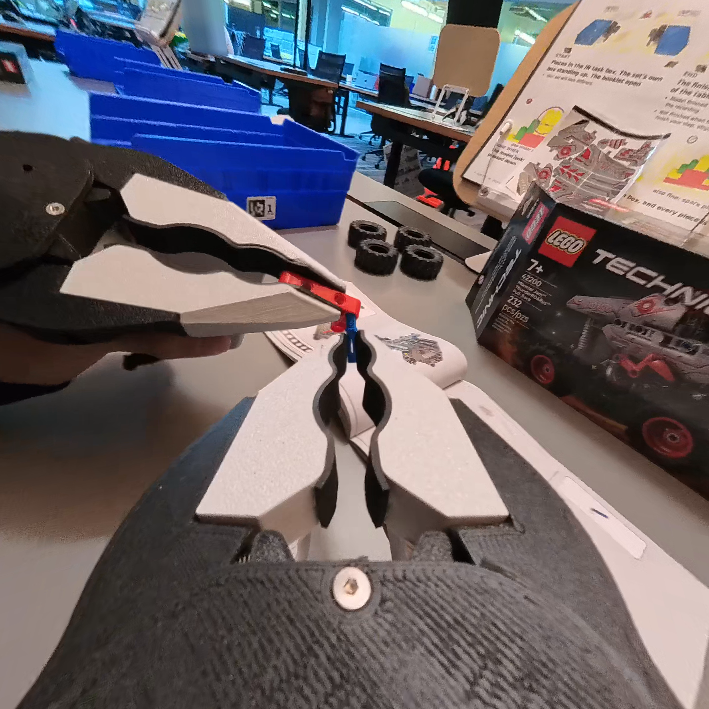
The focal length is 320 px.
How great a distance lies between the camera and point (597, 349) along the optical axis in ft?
0.864

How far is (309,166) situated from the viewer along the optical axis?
1.391 feet

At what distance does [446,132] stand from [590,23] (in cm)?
151.2

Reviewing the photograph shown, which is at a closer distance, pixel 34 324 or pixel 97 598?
pixel 97 598

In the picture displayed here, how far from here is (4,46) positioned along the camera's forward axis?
0.837 meters

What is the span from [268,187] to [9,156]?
0.315m

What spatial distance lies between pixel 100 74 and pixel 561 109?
60.21 inches

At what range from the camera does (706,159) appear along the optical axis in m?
0.304

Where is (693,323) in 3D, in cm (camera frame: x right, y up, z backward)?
(22.6, 2.0, -21.8)

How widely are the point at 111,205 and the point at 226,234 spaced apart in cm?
5.0

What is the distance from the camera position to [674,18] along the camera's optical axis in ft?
1.074

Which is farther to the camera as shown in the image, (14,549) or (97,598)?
(14,549)

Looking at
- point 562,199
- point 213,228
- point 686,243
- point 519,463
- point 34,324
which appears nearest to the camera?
point 519,463

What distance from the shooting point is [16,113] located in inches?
25.24

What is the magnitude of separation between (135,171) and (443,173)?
2.479 meters

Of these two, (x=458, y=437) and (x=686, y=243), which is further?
(x=686, y=243)

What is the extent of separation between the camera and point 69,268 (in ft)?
0.384

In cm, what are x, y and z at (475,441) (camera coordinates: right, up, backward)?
(3.0, -2.2, -8.0)

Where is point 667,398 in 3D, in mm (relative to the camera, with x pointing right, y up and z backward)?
(231, -33, -239)

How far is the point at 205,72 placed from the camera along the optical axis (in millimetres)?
3346

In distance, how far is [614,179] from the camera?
0.336 m

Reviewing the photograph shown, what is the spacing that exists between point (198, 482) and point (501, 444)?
0.071 m

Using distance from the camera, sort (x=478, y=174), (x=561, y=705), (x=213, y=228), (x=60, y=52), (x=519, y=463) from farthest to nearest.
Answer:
(x=60, y=52)
(x=478, y=174)
(x=213, y=228)
(x=519, y=463)
(x=561, y=705)
